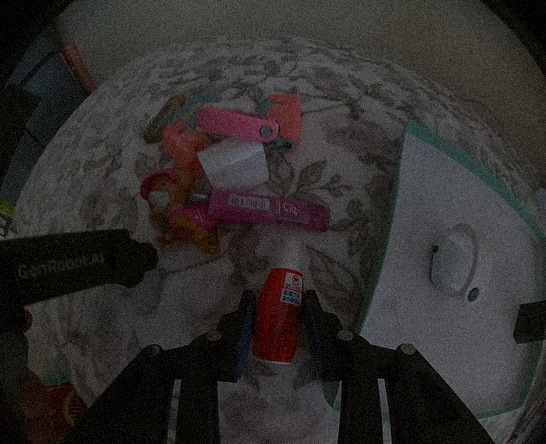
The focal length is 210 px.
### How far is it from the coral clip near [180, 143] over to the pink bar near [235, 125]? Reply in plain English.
The segment joining the coral clip near [180, 143] and the pink bar near [235, 125] has a length of 7.3 cm.

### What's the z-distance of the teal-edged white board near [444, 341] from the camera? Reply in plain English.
In camera coordinates, the teal-edged white board near [444, 341] has a depth of 10.8 cm.

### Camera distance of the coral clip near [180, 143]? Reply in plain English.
In this image, the depth of the coral clip near [180, 143] is roughly 15.6 cm.

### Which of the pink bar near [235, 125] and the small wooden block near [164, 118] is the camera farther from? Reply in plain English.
Of the pink bar near [235, 125] and the small wooden block near [164, 118], the one with the larger depth is the small wooden block.

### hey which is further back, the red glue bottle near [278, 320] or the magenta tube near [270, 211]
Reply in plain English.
Comparing how far the red glue bottle near [278, 320] and the magenta tube near [270, 211] are from the camera, the farther is the magenta tube.

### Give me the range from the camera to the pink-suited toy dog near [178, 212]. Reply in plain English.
The camera's distance to the pink-suited toy dog near [178, 212] comes out to 12.8 cm.

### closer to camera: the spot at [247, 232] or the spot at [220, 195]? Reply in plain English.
Comparing how far the spot at [247, 232] and the spot at [220, 195] are from the camera, the nearer is the spot at [220, 195].

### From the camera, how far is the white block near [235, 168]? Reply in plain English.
From the lens, the white block near [235, 168] is about 12.9 cm away.

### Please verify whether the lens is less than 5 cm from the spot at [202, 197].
No.

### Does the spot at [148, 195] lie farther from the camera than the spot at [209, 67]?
No.

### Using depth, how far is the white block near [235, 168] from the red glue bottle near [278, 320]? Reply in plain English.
Measured point to point, the white block near [235, 168] and the red glue bottle near [278, 320] are 9.6 cm apart.

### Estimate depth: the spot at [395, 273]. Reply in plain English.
In this image, the depth of the spot at [395, 273] is roughly 13.0 cm.

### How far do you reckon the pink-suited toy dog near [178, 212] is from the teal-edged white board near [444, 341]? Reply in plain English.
Measured in 3D, the distance from the pink-suited toy dog near [178, 212] to the teal-edged white board near [444, 341] is 21.8 cm.

